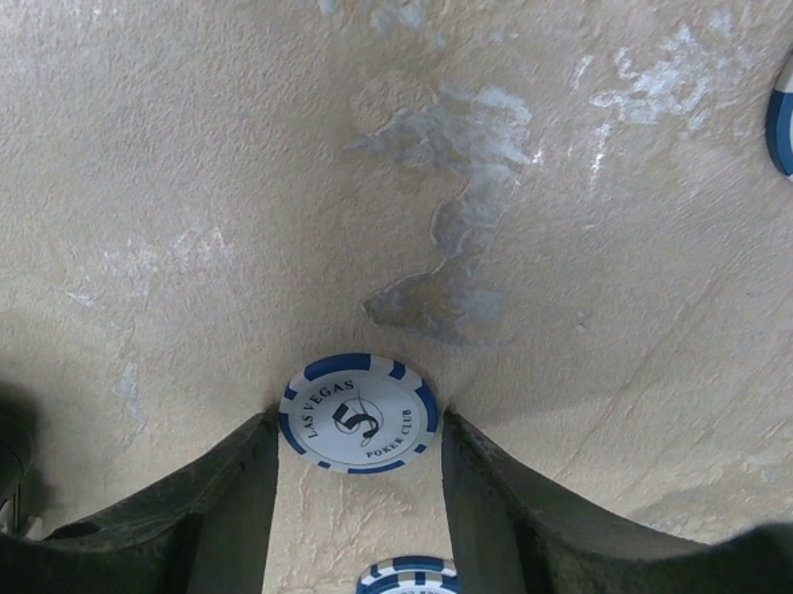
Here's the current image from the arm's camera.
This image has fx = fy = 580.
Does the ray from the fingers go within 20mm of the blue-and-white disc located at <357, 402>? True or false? True
